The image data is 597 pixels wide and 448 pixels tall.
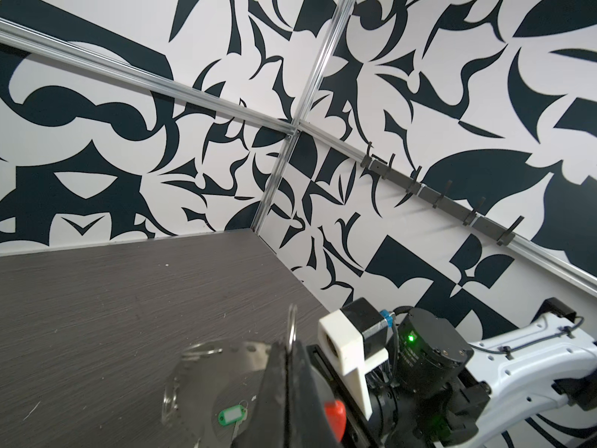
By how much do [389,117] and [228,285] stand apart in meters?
0.67

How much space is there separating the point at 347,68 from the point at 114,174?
0.76 meters

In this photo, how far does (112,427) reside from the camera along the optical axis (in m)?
0.37

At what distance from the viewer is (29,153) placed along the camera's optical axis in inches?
18.37

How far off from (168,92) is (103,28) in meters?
0.14

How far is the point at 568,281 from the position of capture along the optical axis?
537 mm

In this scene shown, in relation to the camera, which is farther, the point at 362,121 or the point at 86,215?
the point at 362,121

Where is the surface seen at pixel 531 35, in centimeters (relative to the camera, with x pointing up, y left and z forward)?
(39.1, -51.3, 56.6)

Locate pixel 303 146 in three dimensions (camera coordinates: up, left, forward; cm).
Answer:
(27.7, -1.7, 94.5)

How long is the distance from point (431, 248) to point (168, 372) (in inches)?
26.90

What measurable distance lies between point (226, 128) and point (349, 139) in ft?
1.31

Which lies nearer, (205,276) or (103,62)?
(103,62)

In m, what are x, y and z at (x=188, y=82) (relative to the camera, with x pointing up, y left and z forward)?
(0.334, 0.277, 0.604)

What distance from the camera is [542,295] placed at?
1.922ft

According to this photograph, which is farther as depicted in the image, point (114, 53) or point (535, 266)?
point (535, 266)

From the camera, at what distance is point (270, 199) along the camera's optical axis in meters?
1.05

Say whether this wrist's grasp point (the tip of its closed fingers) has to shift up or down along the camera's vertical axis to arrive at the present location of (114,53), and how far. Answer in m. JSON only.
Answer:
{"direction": "up", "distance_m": 0.370}

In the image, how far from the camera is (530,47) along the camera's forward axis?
0.57 meters

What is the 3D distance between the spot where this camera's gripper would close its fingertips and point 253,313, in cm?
62.4

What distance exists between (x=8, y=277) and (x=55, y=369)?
0.23 metres

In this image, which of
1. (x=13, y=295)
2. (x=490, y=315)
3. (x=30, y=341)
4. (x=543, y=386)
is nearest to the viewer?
(x=543, y=386)

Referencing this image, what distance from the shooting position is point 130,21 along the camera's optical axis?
0.47m

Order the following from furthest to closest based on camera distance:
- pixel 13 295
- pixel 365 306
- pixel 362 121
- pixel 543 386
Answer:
pixel 362 121 → pixel 13 295 → pixel 543 386 → pixel 365 306

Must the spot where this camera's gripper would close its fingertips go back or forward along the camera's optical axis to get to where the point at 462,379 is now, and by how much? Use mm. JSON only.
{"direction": "forward", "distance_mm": 206}

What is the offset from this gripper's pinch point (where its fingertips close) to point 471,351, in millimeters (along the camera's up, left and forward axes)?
(-63, -165, 149)

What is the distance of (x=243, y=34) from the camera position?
0.64 metres

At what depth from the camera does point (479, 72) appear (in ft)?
2.05
